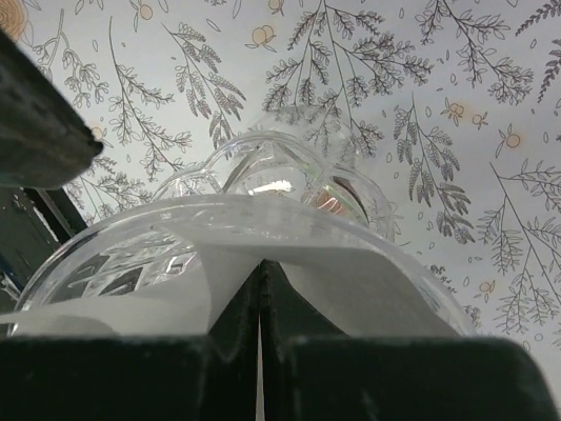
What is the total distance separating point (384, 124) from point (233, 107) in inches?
3.91

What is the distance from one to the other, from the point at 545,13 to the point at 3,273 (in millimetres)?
426

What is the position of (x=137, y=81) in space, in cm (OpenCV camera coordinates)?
(-9.6, -8.6, 27.2)

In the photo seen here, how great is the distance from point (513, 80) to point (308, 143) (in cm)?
12.8

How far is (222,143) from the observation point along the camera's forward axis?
0.925ft

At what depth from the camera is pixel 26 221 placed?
316mm

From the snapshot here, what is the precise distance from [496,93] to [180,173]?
0.693 ft

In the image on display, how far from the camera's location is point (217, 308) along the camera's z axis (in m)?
0.09

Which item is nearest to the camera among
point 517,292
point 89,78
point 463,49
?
point 463,49

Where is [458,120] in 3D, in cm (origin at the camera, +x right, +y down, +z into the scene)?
(11.2, -5.7, 26.4)

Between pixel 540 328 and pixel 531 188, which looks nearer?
pixel 531 188

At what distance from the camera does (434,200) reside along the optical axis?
28.4cm

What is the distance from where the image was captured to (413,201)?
28.6 cm

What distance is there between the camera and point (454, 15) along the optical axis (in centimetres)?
24.3

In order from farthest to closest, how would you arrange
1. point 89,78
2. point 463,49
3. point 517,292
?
point 517,292 → point 89,78 → point 463,49

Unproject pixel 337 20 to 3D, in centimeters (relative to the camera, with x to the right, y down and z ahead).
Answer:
(3.4, -11.4, 24.9)

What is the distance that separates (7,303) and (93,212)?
0.411 ft

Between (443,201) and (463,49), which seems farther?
(443,201)

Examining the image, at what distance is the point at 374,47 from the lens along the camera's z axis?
253mm

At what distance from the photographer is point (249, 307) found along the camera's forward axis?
0.314ft

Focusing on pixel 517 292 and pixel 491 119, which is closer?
pixel 491 119

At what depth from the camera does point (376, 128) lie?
0.27 metres

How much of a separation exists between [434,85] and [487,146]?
5.4 cm
